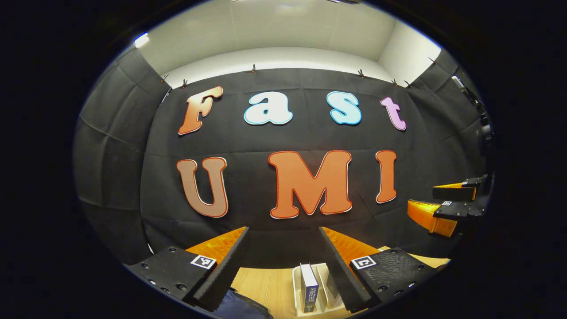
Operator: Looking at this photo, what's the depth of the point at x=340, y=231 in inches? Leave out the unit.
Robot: 21.6
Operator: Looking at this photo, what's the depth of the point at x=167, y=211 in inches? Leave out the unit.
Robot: 21.3
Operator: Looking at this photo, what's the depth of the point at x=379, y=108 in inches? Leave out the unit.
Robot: 24.3
